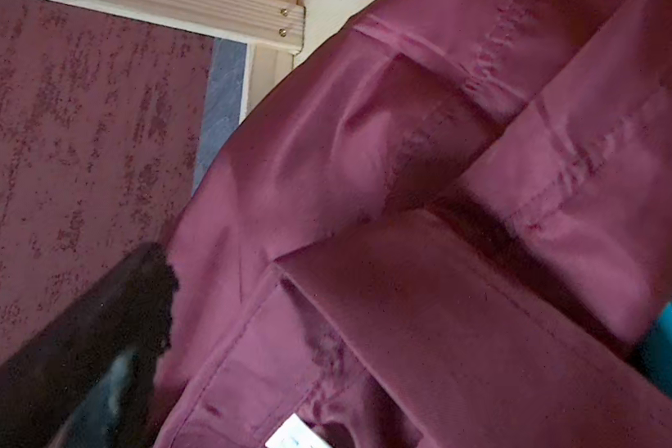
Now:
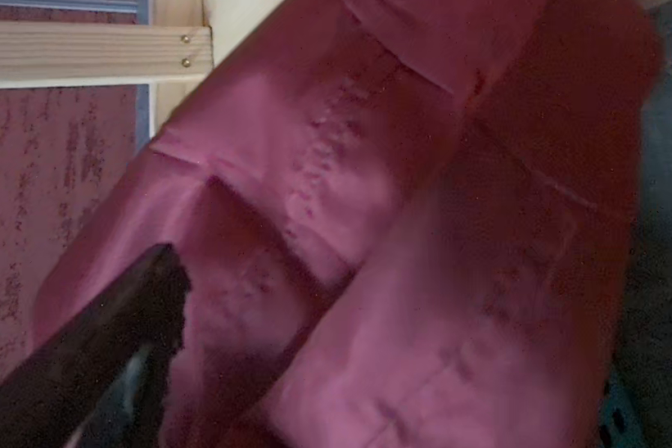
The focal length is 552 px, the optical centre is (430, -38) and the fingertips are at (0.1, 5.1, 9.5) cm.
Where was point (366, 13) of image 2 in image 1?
out of view
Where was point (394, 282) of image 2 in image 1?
[605, 65]
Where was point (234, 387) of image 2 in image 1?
[425, 182]
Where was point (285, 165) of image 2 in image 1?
[472, 38]
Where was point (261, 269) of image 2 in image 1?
[449, 106]
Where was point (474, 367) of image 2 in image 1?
[646, 121]
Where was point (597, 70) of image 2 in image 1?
out of view
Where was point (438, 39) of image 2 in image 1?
out of view
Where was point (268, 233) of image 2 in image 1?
[451, 87]
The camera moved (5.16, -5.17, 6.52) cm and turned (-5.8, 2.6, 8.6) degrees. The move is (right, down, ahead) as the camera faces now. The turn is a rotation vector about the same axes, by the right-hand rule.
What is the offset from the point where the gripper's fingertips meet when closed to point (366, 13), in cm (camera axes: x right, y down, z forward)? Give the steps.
In image 1: out of view, so can't triangulate
Estimated depth: about 17.4 cm
Right of the camera = (x - centre x) * depth / focal length = (366 - 430) * 17.4 / 552 = -2.0 cm
Down from the camera = (y - centre y) * depth / focal length = (13 - (-38)) * 17.4 / 552 = 1.6 cm
Offset = (right, down, depth) - fingertips = (-2.0, 1.6, 17.4) - (0.1, 5.1, 9.5) = (-2.1, -3.5, 7.9) cm
If I closed now, would that point be between the fingertips? no
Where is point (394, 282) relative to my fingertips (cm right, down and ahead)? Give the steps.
In image 1: (605, 65)
Lens distortion: small
With the camera's turn undone = (605, 65) rotated by (5.8, -2.6, -8.6) degrees = (585, -17)
Shift in y = -17 - 282 = -299 px
Pixels from centre = -17 - (-38) = 21 px
Depth = (focal length * move down - pixels from centre * move ahead) / shift = (552 * (-5.17) - 21 * 6.52) / (-299) = (-2853.84 - 136.92) / (-299) = -2990.76 / (-299) = 10.0 cm
Right of the camera: about -0.7 cm
Down from the camera: about 5.4 cm
Offset = (right, down, depth) - fingertips = (-0.7, 5.4, 10.0) - (0.1, 5.1, 9.5) = (-0.8, 0.3, 0.5) cm
If I closed now, would that point be between the fingertips? yes
